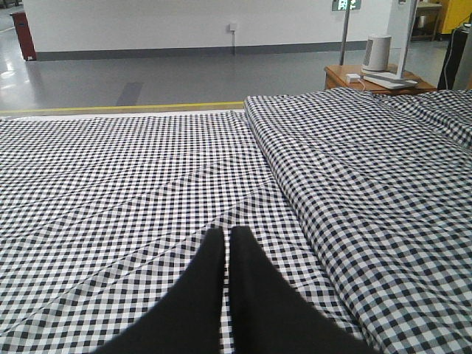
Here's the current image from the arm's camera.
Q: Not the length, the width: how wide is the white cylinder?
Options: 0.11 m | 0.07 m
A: 0.11 m
